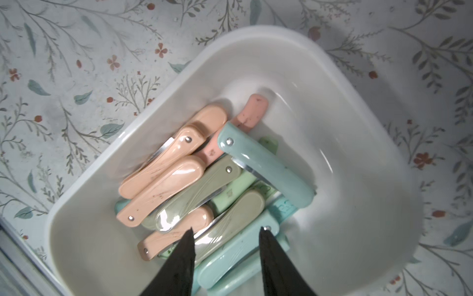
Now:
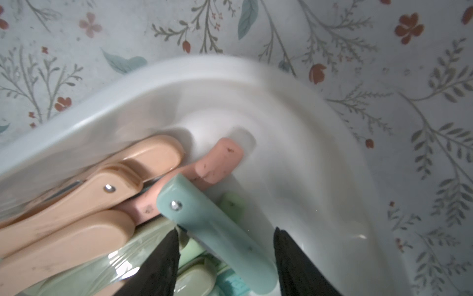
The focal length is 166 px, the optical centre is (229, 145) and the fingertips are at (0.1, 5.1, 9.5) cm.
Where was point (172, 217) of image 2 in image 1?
[228, 150]
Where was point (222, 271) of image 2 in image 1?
[270, 199]
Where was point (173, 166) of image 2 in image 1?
[222, 123]
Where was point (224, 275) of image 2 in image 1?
[271, 202]
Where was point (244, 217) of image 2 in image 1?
[278, 151]
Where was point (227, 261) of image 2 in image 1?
[271, 179]
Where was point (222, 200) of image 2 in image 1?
[260, 140]
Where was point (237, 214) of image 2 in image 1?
[272, 150]
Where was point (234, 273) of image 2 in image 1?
[279, 198]
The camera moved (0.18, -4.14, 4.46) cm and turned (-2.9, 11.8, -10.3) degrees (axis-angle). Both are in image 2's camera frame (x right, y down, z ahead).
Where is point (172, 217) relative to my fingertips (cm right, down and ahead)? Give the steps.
Same point in image 1: (228, 150)
Lens distortion: small
With the camera's turn undone = (228, 150) rotated by (2.9, -11.8, 10.3) degrees = (193, 138)
Shift in y = 138 - 217 = -79 px
Pixels from centre = 138 - 145 = -7 px
Depth = (focal length * move down - pixels from centre * move ahead) / shift = (166 * (-4.14) - (-7) * 4.46) / (-79) = (-687.24 - (-31.22)) / (-79) = -656.02 / (-79) = 8.3 cm
Right of the camera: about -2.8 cm
Down from the camera: about 3.4 cm
Offset = (right, down, depth) - fingertips = (-2.8, 3.4, 8.3) - (0.1, 5.1, 9.5) = (-2.9, -1.7, -1.2) cm
Between the fingers? no
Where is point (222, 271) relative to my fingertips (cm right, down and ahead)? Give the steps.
Same point in image 1: (270, 199)
Lens distortion: small
With the camera's turn undone = (270, 199) rotated by (2.9, -11.8, 10.3) degrees = (226, 192)
Shift in y = 192 - 271 = -79 px
Pixels from centre = 192 - 145 = 47 px
Depth = (focal length * move down - pixels from centre * move ahead) / shift = (166 * (-4.14) - 47 * 4.46) / (-79) = (-687.24 - 209.62) / (-79) = -896.86 / (-79) = 11.4 cm
Right of the camera: about -0.4 cm
Down from the camera: about 8.1 cm
Offset = (right, down, depth) - fingertips = (-0.4, 8.1, 11.4) - (0.1, 5.1, 9.5) = (-0.5, 3.0, 1.9) cm
Between the fingers? no
